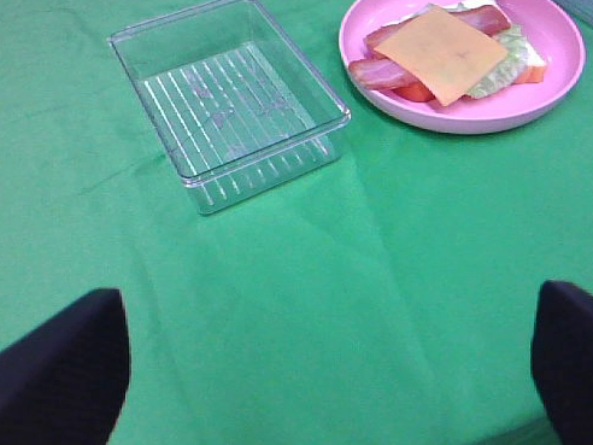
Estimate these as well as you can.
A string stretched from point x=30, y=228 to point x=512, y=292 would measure 342 mm.
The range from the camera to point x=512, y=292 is 394 mm.
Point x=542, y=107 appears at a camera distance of 453 mm.
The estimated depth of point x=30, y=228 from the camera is 448 mm.
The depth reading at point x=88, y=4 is 615 mm.
